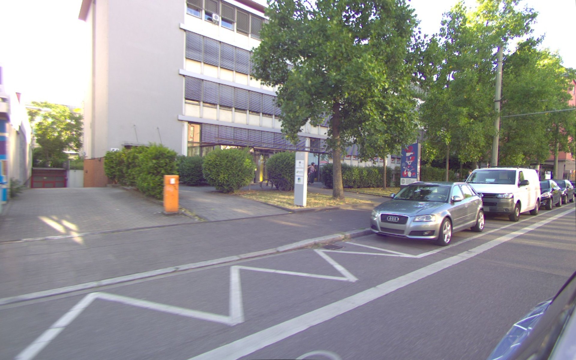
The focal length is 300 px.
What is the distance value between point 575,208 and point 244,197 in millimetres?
15864

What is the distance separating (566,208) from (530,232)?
8.86 metres

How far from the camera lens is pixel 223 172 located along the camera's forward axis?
44.8 ft

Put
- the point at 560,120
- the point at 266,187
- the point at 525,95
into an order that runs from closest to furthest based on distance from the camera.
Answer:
the point at 266,187 → the point at 525,95 → the point at 560,120

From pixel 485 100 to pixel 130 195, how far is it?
22.8 meters

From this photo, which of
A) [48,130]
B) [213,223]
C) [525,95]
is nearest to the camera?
[213,223]

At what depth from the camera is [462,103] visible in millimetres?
22872

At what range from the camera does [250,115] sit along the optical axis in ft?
87.4

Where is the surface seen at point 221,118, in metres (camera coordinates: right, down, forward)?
(-5.26, -4.69, 24.86)

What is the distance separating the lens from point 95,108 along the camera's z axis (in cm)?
2339

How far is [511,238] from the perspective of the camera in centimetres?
744

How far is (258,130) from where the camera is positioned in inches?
1065

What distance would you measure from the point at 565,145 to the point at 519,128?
43.3ft

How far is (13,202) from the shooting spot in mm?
9729

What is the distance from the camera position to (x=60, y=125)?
1614 inches

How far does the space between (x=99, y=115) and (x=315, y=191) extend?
676 inches

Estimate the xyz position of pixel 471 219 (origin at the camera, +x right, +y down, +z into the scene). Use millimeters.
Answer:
(4874, 1077, 7736)

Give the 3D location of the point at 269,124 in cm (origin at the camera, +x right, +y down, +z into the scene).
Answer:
(-139, -475, 2804)

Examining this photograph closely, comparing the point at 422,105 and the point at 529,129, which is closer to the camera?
the point at 422,105

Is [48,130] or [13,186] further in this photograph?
[48,130]

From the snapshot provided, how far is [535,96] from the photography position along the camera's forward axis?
20.5m

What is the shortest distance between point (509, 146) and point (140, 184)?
31973 millimetres

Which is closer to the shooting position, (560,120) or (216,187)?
(216,187)
